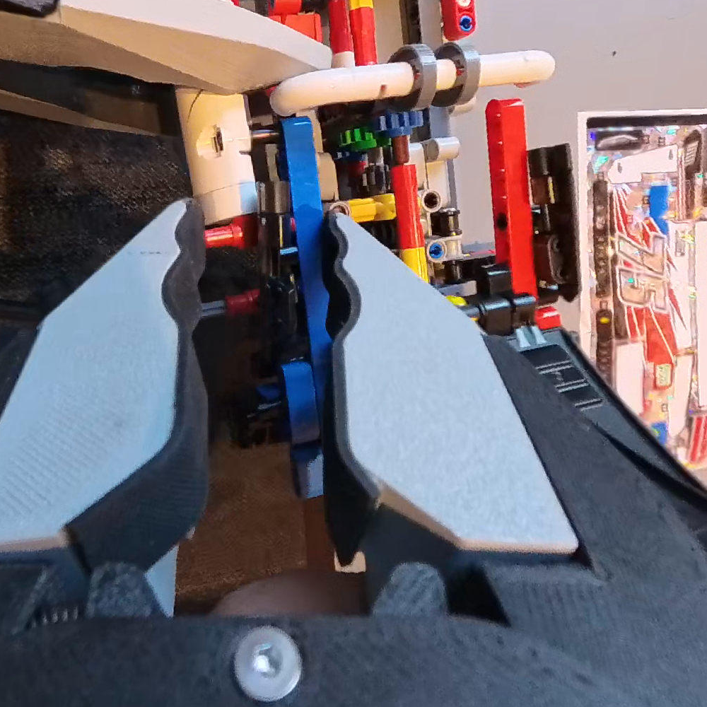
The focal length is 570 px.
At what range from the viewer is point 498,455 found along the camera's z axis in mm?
81

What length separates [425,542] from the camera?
0.233 feet

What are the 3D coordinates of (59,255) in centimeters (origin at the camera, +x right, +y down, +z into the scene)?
(-42.4, -14.1, 74.8)

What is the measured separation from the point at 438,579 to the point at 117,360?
0.053 meters

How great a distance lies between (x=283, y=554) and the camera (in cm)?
100.7

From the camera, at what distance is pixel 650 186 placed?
10.13 inches

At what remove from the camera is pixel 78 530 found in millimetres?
64

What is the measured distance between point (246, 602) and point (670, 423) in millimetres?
200

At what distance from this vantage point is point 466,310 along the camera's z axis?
0.166 m

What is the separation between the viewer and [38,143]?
703 millimetres

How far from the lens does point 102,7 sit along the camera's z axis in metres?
0.100

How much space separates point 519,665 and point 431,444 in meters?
0.028

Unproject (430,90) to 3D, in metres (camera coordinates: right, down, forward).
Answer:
(0.018, -0.066, 0.138)

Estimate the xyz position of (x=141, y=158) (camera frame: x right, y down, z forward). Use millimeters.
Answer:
(-315, -288, 768)

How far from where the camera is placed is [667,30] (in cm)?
24.5
